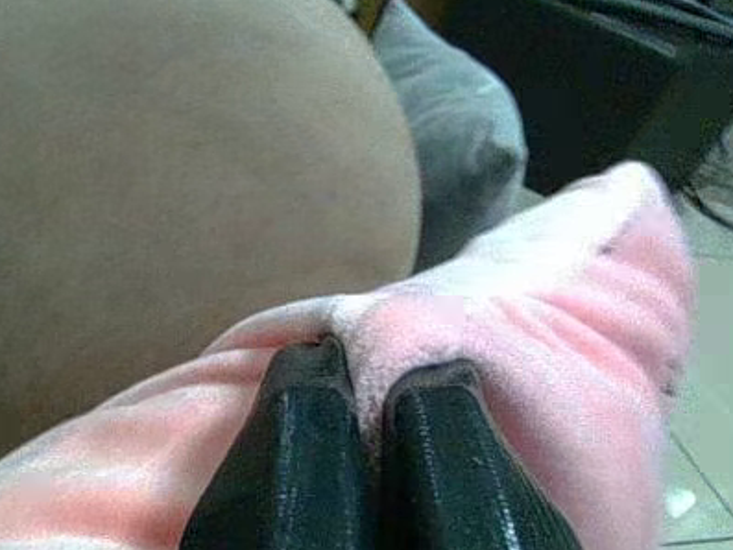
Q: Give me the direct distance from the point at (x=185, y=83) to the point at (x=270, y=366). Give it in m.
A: 0.333 meters
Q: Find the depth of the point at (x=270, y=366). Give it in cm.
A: 9.1 centimeters
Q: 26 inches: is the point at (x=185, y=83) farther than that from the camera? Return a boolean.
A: false
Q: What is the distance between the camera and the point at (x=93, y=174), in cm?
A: 32.3 centimeters
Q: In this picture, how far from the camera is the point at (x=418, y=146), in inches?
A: 24.3 inches
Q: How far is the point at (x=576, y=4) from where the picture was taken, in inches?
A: 49.2 inches
